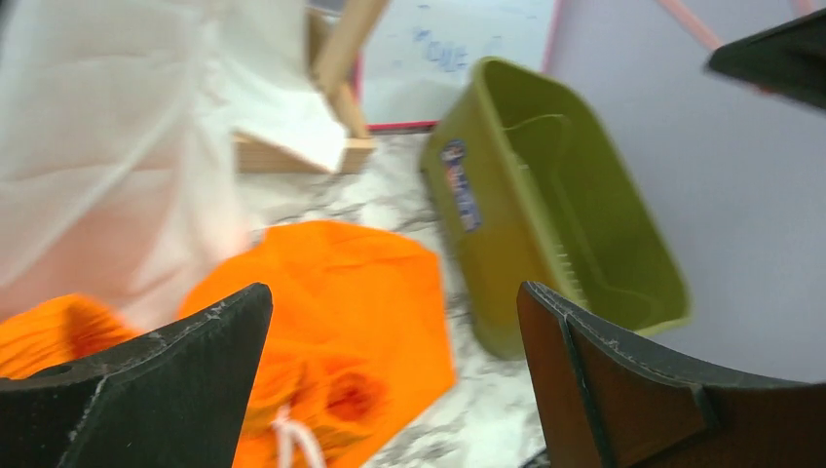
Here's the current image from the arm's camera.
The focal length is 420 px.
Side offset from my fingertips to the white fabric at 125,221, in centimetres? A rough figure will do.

Probably 16 centimetres to the left.

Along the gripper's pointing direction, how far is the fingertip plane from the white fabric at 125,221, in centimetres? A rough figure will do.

The white fabric at 125,221 is 8 centimetres ahead.

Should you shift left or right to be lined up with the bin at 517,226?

From what I can see, right.

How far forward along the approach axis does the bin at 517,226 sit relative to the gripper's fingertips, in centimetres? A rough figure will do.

21 centimetres from the fingertips.

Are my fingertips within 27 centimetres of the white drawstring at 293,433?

Yes.

